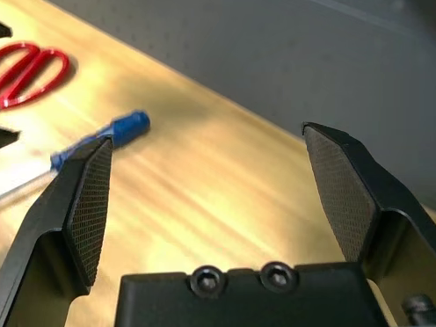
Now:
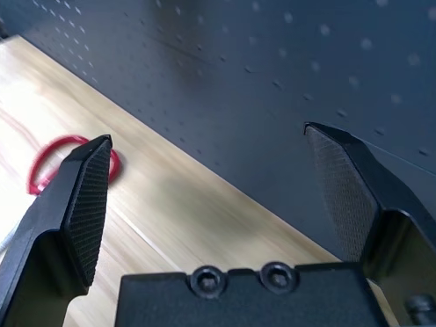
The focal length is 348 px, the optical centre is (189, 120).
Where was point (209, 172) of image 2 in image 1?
[162, 67]
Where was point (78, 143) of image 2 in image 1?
[29, 51]
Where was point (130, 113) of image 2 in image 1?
[80, 19]
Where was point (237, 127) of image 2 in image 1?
[181, 7]
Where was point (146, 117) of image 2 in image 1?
[95, 18]
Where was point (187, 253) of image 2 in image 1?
[142, 139]
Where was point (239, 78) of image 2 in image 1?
out of view
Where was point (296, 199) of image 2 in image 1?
[244, 76]
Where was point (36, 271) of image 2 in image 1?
on the gripper
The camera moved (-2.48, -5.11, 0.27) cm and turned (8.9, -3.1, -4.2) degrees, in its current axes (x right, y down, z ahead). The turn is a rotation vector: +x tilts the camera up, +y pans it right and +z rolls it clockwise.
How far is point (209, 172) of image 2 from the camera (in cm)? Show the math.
Match in image 1: (162, 67)
Lens distortion: small
With the camera's turn undone = (162, 67) rotated by (-8.9, 3.1, 4.2) degrees = (183, 120)
Shift in y = 120 − 172 = -52 px
Pixels from centre = 120 − 120 = 0 px
Depth = (focal length × move down − pixels from centre × move ahead) / shift = (348 × (-5.11) − 0 × 0.27) / (-52) = (-1778.28 − 0) / (-52) = -1778.28 / (-52) = 34.2 cm
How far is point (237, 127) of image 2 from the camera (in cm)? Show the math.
Match in image 1: (181, 7)
Lens distortion: small
With the camera's turn undone = (181, 7) rotated by (-8.9, 3.1, 4.2) degrees = (206, 65)
Shift in y = 65 − 127 = -62 px
Pixels from centre = 65 − 120 = -55 px
Depth = (focal length × move down − pixels from centre × move ahead) / shift = (348 × (-5.11) − (-55) × 0.27) / (-62) = (-1778.28 − (-14.85)) / (-62) = -1763.43 / (-62) = 28.4 cm
